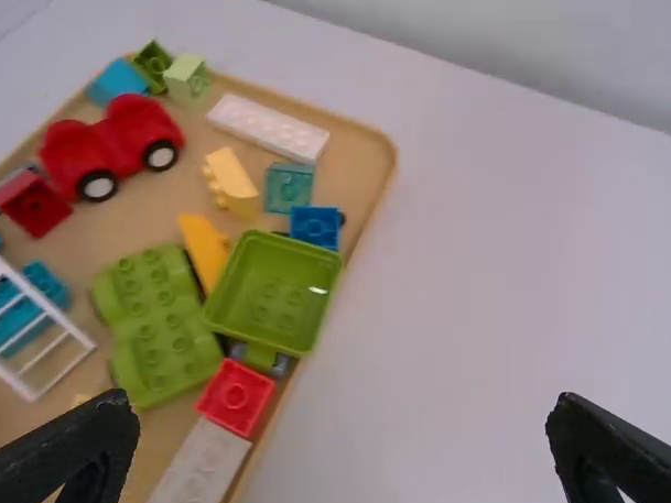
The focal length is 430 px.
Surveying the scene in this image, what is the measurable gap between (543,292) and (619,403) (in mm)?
82

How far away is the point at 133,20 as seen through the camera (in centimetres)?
42.2

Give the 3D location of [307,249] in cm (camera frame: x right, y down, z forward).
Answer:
(-1.6, -0.1, 25.8)

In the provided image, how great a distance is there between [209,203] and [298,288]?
0.351 feet

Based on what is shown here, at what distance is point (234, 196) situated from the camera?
0.290 m

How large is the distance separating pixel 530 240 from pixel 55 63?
43.5 centimetres

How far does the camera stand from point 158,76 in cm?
36.5

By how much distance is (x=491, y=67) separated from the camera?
16.82 inches

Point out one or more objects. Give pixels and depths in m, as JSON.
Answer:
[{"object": "white plate", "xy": [269, 128], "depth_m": 0.348}, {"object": "light yellow brick", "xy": [231, 184], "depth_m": 0.294}, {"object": "red car", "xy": [111, 146], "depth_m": 0.318}]

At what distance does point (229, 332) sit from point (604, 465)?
18.8 cm

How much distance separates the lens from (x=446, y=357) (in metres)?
0.273

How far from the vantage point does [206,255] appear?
0.875ft

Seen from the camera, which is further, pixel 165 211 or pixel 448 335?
pixel 165 211

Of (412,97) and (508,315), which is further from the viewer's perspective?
(412,97)

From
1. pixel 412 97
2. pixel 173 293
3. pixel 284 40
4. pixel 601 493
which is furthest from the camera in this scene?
pixel 284 40

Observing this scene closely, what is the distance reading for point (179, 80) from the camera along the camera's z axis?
0.345 m

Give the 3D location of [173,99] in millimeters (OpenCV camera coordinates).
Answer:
(-137, -128, 365)

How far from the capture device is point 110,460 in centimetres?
8.5
